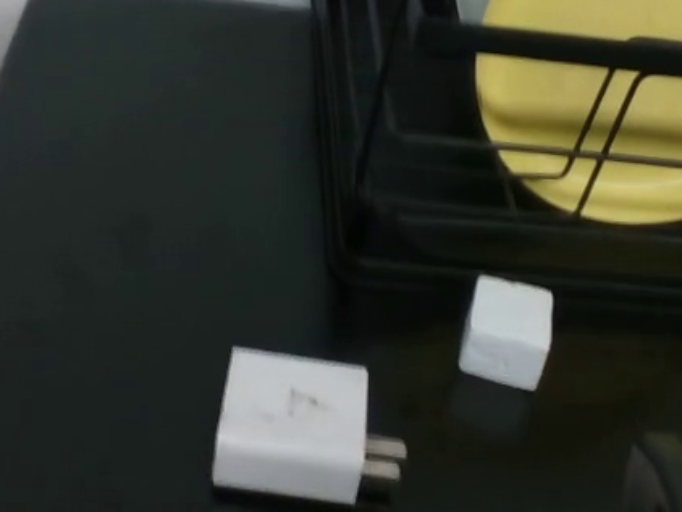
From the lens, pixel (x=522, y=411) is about 0.42 m away.
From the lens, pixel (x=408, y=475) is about 0.38 m away.
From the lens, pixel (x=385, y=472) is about 0.37 m away.
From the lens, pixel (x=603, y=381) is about 0.44 m away.
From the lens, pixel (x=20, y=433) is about 0.37 m away.
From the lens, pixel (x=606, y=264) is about 0.48 m away.
